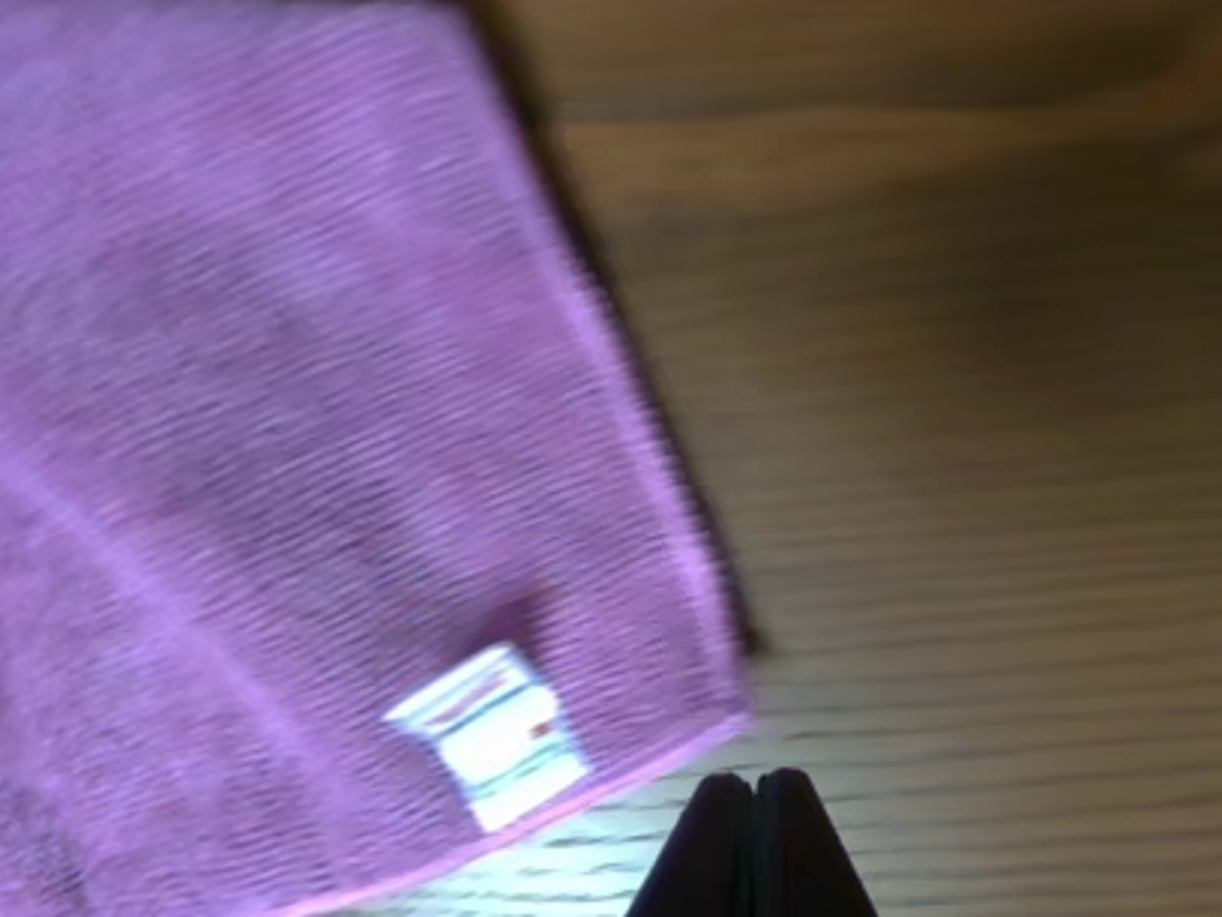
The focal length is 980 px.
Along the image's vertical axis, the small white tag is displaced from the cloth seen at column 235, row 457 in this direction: down.
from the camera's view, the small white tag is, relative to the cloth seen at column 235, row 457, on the right.
